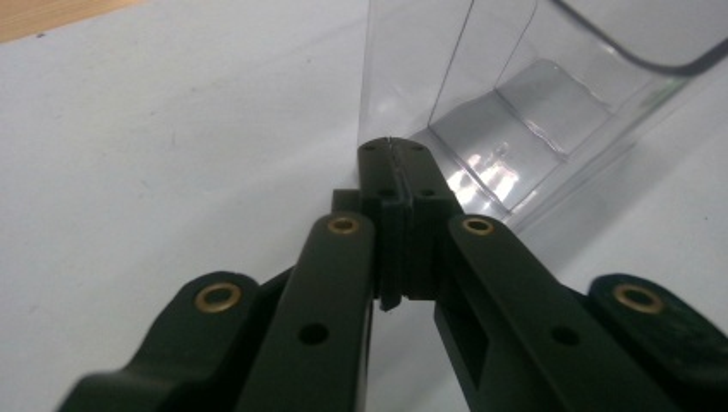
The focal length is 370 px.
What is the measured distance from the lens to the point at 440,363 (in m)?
0.124

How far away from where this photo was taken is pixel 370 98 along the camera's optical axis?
0.568 ft

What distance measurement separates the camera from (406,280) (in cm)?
9.1

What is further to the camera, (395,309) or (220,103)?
(220,103)

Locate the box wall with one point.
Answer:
(481, 95)

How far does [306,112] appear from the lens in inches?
6.53

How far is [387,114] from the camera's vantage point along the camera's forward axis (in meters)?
0.170

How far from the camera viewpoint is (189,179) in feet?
0.481

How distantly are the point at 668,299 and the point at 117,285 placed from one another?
0.494 feet

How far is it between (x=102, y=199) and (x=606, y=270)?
0.638 feet

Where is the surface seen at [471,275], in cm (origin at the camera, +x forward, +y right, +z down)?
(7.0, 2.0, 1.3)

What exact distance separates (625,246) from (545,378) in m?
0.128

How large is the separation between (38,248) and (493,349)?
15.2cm

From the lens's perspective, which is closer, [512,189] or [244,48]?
[512,189]

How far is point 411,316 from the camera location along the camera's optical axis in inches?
5.11

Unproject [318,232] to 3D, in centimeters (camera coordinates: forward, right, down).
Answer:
(8.0, -1.0, 0.6)

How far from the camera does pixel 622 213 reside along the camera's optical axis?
0.155 m

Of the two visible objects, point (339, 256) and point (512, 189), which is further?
point (512, 189)
